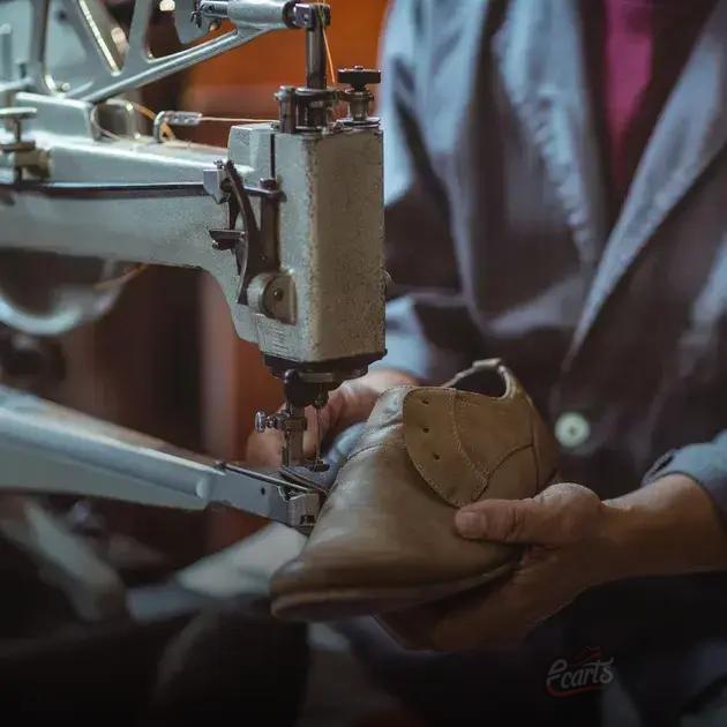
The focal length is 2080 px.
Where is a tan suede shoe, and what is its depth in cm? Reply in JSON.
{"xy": [417, 501], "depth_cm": 142.1}
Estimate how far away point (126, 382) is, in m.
1.692
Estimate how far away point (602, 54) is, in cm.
167.1
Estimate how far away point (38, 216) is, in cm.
159.1
